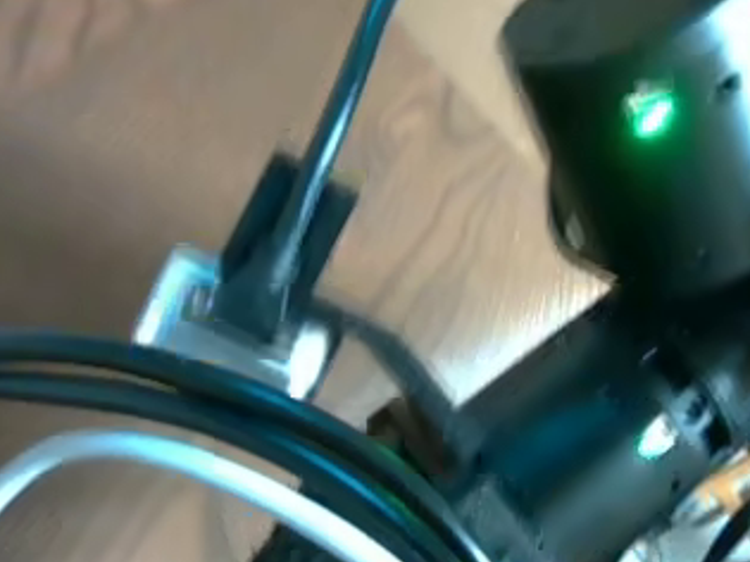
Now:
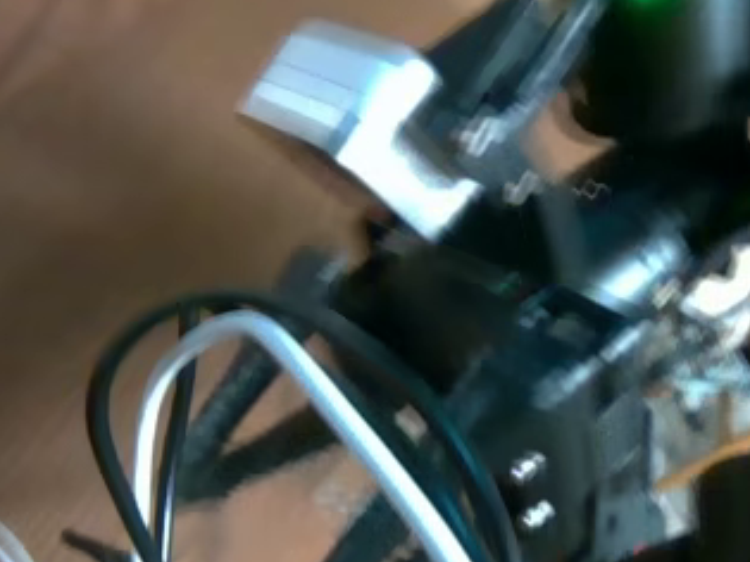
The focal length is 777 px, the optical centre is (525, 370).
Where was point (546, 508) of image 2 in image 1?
out of view
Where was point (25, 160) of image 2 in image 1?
out of view
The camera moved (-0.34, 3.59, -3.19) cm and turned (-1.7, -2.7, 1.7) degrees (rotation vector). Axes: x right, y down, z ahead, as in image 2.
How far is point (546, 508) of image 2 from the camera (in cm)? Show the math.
In image 1: out of view, so can't triangulate
Depth by eye ≈ 19.4 cm
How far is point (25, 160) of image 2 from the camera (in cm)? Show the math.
In image 1: out of view, so can't triangulate
Depth by eye ≈ 35.2 cm
